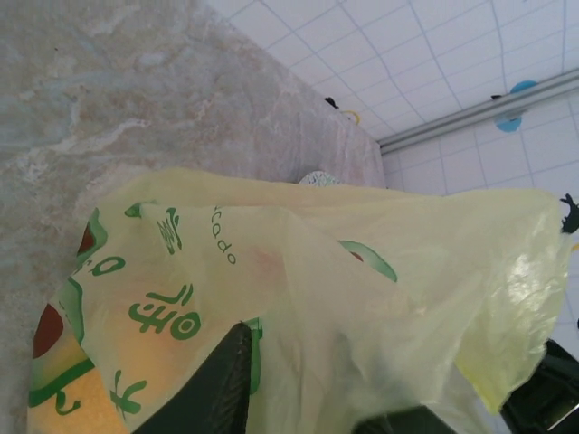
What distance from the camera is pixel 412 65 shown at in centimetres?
61.8

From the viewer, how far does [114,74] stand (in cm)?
30.5

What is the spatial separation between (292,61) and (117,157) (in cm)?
38.6

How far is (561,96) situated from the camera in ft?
2.265

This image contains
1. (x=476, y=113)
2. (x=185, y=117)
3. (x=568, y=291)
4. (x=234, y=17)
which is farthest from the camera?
(x=476, y=113)

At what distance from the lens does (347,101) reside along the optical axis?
70.9 centimetres

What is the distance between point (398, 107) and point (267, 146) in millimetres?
406

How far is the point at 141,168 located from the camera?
1.006 ft

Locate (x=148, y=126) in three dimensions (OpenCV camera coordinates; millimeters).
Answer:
(-128, -85, 323)

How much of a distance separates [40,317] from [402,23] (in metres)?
0.565

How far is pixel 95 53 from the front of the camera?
0.294 m

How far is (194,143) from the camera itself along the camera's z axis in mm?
363

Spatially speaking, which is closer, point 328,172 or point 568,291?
point 328,172

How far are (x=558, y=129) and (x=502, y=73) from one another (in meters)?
0.163

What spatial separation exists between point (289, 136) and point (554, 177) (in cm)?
54.3

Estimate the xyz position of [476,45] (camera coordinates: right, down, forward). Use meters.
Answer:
(0.312, -0.287, 0.582)

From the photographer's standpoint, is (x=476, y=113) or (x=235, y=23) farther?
(x=476, y=113)

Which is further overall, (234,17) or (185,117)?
(234,17)

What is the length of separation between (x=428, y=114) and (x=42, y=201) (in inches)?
29.88

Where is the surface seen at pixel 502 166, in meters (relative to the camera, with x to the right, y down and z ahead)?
(0.449, -0.109, 0.736)

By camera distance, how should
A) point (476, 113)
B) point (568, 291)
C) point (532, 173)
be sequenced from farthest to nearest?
point (476, 113) > point (532, 173) > point (568, 291)

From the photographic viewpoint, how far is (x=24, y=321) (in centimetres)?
21.6

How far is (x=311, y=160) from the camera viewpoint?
55.8cm
